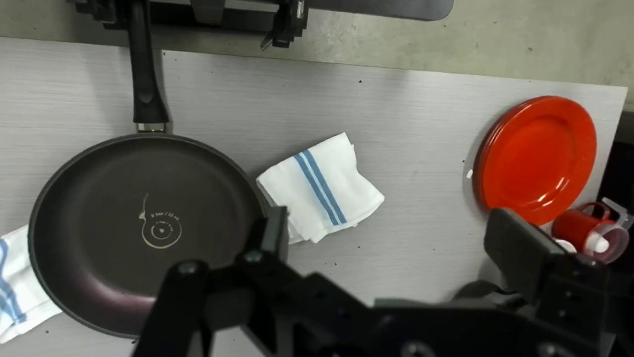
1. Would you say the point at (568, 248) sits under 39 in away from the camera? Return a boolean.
true
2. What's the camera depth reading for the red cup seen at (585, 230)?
26.5 in
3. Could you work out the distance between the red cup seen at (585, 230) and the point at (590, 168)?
4.8 in
